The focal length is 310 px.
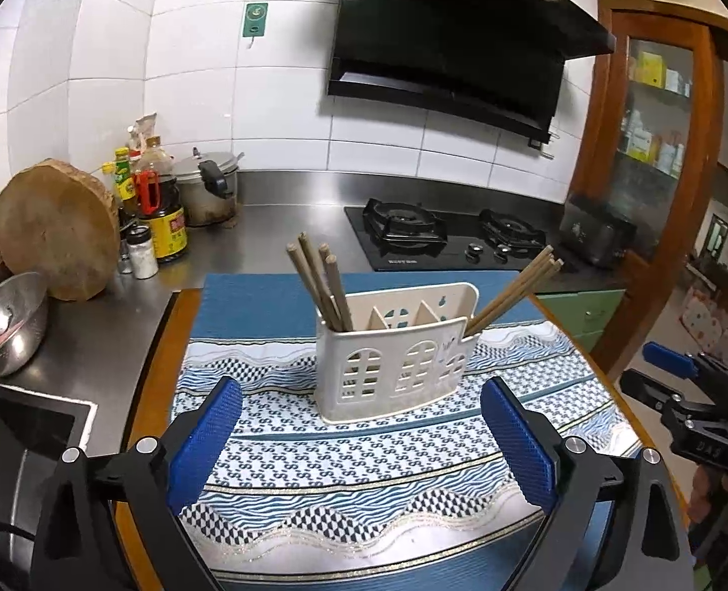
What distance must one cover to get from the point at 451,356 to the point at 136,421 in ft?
1.338

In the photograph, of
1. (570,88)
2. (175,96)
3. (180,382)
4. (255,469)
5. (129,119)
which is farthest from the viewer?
(570,88)

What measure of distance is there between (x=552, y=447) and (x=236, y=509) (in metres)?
0.302

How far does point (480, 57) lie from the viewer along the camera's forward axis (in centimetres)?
76.4

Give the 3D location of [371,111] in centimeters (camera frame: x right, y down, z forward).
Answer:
(2.5, -61.2, 90.4)

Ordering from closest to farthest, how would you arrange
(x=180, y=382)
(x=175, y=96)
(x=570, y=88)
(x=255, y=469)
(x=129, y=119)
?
(x=255, y=469), (x=180, y=382), (x=129, y=119), (x=175, y=96), (x=570, y=88)

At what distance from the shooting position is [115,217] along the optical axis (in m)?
0.426

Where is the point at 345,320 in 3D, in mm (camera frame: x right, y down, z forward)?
(-16, 21, 262)

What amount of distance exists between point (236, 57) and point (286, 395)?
976 millimetres

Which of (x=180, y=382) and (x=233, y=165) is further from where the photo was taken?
(x=233, y=165)

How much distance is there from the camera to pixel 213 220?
78.8 cm

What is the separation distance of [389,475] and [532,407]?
0.786 ft

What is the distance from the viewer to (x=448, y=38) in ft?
2.346

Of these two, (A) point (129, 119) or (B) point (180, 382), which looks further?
(A) point (129, 119)

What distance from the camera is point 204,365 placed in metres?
0.384

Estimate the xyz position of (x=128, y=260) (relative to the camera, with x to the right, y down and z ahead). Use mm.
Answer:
(-530, -78, 548)

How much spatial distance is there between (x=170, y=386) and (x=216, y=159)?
656 millimetres

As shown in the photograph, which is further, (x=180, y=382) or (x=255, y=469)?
(x=180, y=382)

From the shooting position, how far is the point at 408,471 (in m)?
0.305

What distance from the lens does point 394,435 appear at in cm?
34.4

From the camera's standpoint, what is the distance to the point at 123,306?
475 millimetres

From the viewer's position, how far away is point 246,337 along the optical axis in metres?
0.447

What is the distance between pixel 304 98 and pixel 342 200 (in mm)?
385
